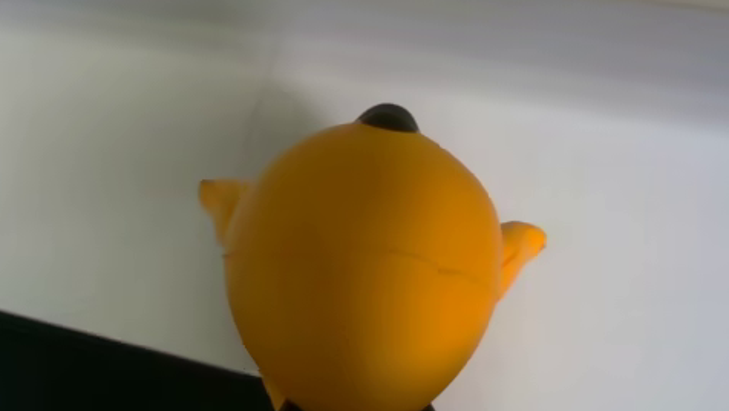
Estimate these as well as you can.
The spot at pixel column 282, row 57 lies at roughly 23 cm from the camera.
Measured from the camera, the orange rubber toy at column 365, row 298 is 7 cm away.
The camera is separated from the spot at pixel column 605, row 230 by 20 cm.
